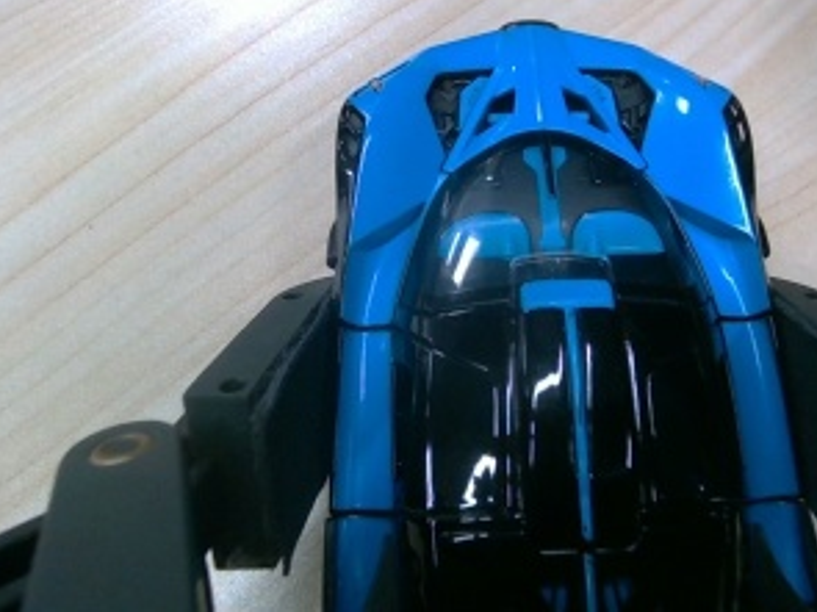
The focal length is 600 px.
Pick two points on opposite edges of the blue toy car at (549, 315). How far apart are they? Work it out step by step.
Actual size ≈ 5.7 cm
Edges: (339, 315), (768, 315)
Size in pixels = 768 - 339 = 429 px
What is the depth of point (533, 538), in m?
0.069
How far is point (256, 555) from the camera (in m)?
0.066
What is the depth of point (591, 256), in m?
0.078
